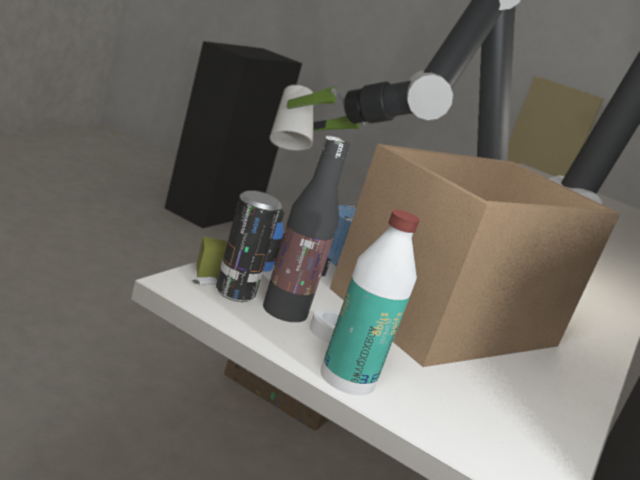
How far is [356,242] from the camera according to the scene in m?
0.975

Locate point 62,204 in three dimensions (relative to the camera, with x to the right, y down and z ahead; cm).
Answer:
(-113.3, -15.6, 312.6)

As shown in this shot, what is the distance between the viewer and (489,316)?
916 millimetres

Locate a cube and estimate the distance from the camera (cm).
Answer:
(210, 257), 91.9 cm

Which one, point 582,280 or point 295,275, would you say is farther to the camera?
point 582,280

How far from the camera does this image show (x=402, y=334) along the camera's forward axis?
906 millimetres

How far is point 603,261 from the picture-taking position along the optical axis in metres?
1.614

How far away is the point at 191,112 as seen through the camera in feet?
10.691

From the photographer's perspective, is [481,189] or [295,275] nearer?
[295,275]

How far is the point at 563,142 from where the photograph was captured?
3.417 meters

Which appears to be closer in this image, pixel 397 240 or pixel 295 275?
pixel 397 240

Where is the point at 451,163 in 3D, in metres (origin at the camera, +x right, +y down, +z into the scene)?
(0.191, -0.111, 1.031)

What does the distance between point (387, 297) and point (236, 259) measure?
0.225m

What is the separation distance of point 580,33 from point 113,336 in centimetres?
255.2

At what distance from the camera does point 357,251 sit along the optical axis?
38.31 inches

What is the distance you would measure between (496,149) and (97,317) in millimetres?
1554

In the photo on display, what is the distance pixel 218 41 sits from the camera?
159.94 inches

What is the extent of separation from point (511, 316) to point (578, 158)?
1.046ft
